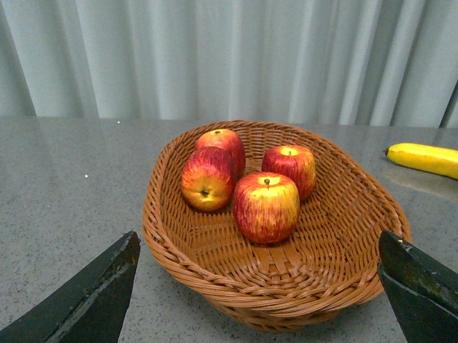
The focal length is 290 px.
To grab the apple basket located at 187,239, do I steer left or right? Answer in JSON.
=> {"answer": "left"}
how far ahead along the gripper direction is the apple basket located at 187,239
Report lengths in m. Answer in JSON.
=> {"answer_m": 0.140}
